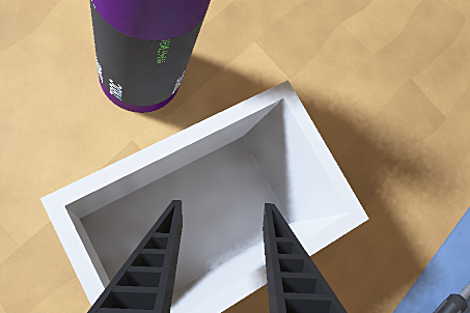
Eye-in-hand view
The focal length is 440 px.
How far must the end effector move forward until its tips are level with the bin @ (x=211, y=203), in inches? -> 4.1in
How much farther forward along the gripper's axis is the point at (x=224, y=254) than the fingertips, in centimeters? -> 8.5cm
